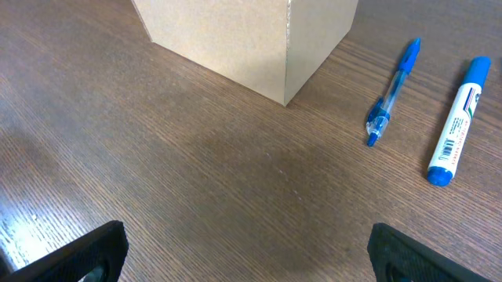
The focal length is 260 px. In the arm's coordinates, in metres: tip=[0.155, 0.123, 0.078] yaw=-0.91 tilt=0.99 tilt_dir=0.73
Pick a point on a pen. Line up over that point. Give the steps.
Pen: at (392, 90)
Going straight down, the gripper lands at: (261, 262)
Offset right in the picture ≈ 0.121 m
Offset up in the picture ≈ 0.140 m
Picture right, in the arm's axes = (cos(yaw), sin(yaw)) = (cos(-0.91), sin(-0.91)) = (0.614, -0.790)
Picture up, in the arm's axes = (-sin(yaw), cos(yaw)) = (0.790, 0.614)
Move = offset right × picture right + offset up × picture up = 0.121 × (0.614, -0.790) + 0.140 × (0.790, 0.614) = (0.185, -0.010) m
New position = tip + move = (0.155, 0.123) + (0.185, -0.010) = (0.340, 0.113) m
Length of the move = √(0.185² + (-0.010)²) = 0.185 m
Lined up to begin with (within 0.02 m)? 0.185 ≥ 0.02, so no
